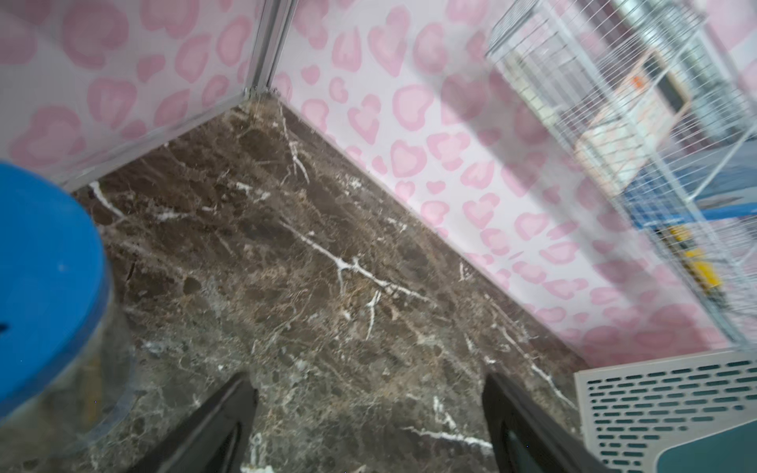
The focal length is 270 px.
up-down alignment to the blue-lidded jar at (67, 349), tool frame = Up: 3cm.
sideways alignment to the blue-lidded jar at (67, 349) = Left: 8cm.
